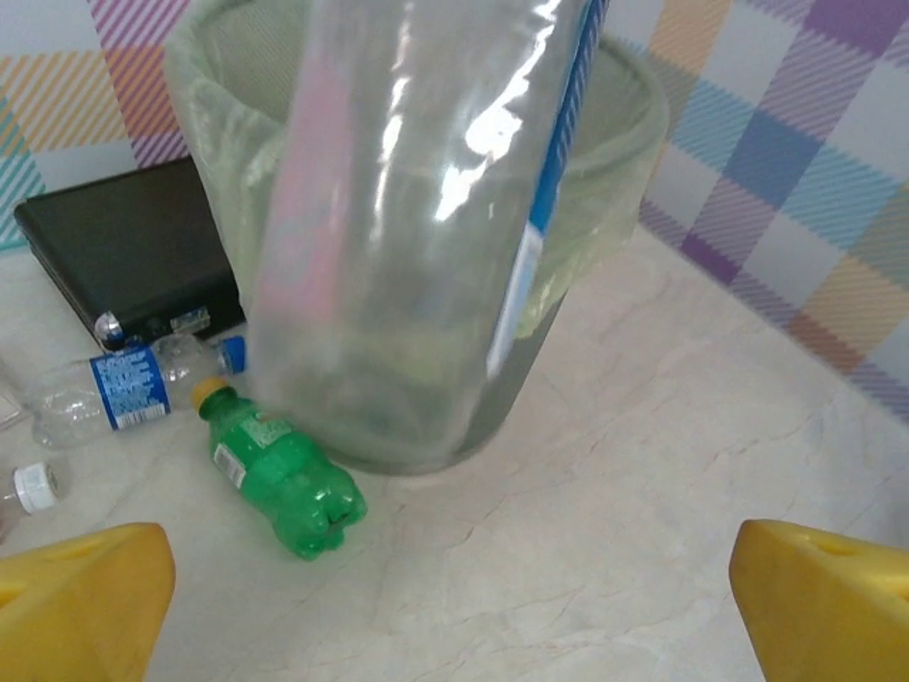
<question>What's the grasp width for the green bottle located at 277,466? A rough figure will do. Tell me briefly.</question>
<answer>Maybe 6 centimetres.</answer>
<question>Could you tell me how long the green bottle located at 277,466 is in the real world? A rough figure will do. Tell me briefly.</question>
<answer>Approximately 15 centimetres.</answer>
